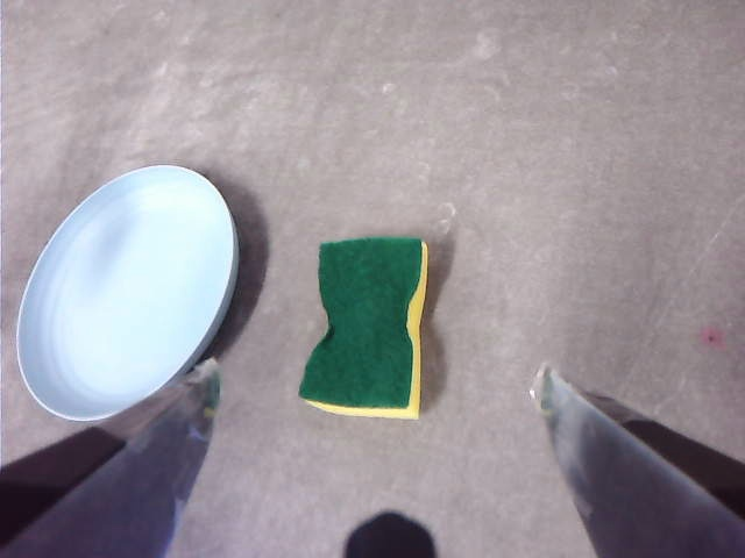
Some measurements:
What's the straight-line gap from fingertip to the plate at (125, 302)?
0.345 m.

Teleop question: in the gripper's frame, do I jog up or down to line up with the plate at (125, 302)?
Down.

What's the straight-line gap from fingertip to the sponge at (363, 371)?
0.161 m.

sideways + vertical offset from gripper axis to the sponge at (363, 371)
Left 0.010 m, then down 0.082 m.

